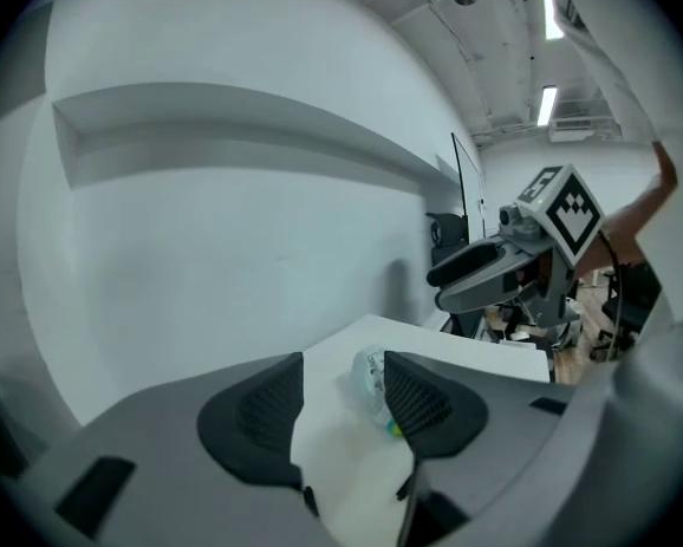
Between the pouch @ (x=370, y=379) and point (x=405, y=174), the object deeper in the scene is point (x=405, y=174).
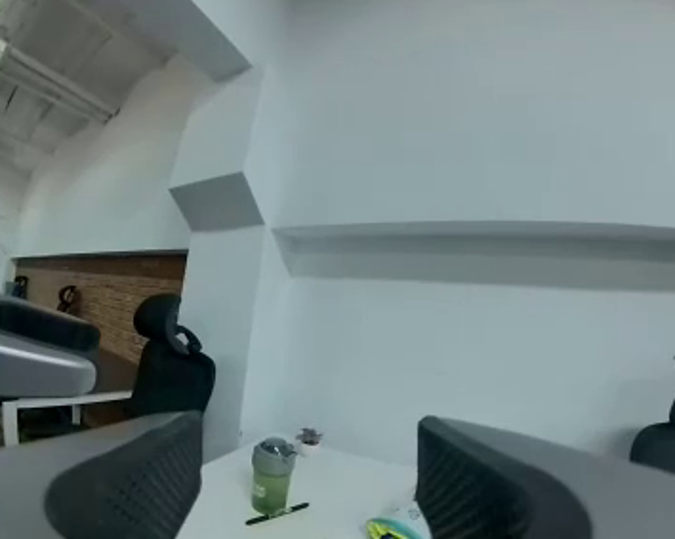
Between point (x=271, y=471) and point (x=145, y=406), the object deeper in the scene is point (x=145, y=406).
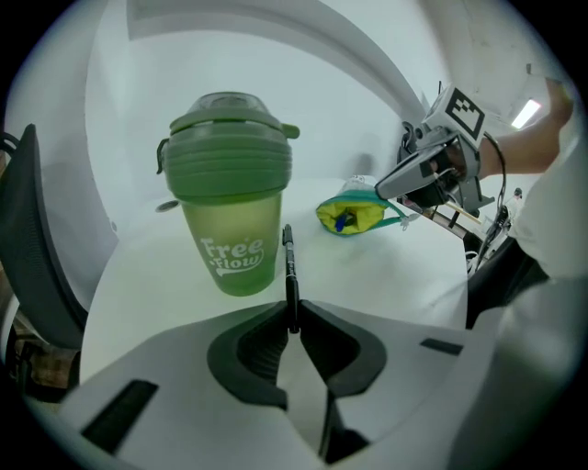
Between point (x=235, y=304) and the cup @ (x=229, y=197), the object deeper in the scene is point (x=235, y=304).
